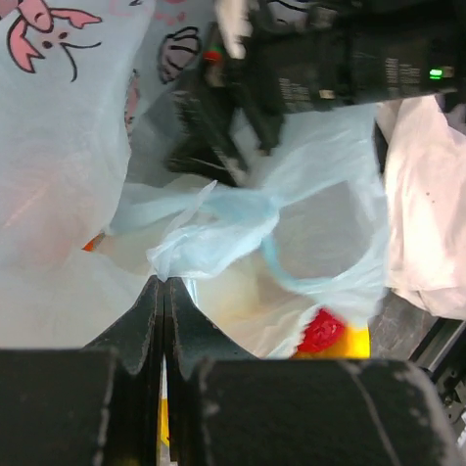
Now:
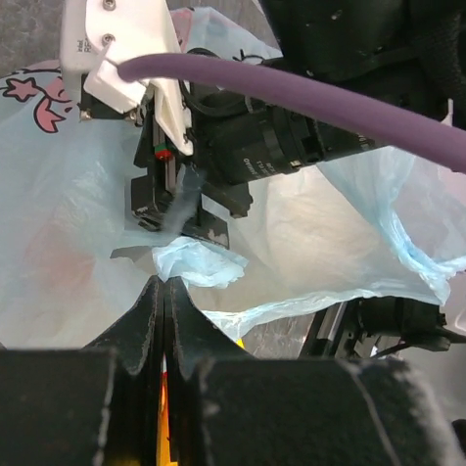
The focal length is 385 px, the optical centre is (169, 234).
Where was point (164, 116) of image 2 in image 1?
moved
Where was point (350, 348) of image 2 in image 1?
[451, 386]
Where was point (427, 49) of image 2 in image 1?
moved
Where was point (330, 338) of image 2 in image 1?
[430, 369]
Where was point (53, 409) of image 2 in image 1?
on the gripper
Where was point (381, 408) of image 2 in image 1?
on the gripper
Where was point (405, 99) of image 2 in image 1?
moved
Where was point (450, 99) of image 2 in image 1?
moved
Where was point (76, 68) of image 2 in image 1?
moved
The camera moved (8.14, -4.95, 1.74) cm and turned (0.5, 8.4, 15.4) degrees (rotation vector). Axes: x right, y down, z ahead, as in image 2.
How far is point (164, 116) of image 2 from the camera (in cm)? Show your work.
In image 1: it moved, so can't triangulate
Depth by eye ≈ 18.8 cm
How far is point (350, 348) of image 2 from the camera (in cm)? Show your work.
In image 1: (451, 386)
Lens distortion: small
Corrected for the turn = (451, 386) rotated by (-0.5, -8.4, -15.4) degrees = (400, 309)
Shift in x = 400 − 350 = 50 px
Pixels from centre = 400 − 169 = 231 px
Depth = (focal length × move right − pixels from centre × move ahead) / shift = (385 × 8.14 − 231 × 1.74) / 50 = (3133.9 − 401.94) / 50 = 2731.96 / 50 = 54.6 cm
